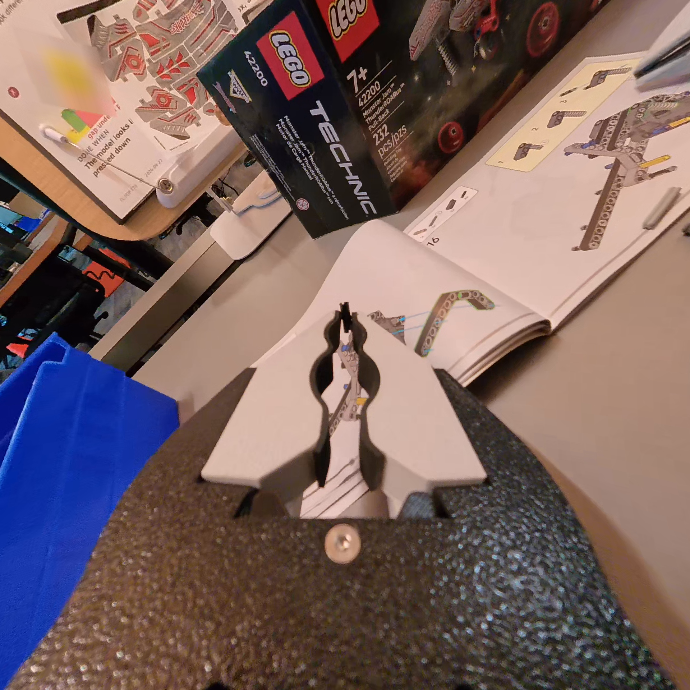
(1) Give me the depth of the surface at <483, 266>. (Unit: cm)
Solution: 17.2 cm.
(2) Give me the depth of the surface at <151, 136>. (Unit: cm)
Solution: 22.8 cm.
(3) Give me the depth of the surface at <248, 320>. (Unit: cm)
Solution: 27.8 cm.
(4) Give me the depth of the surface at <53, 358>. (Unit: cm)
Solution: 20.9 cm.
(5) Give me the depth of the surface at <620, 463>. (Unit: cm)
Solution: 10.7 cm.
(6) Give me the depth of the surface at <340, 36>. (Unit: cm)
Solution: 15.8 cm.
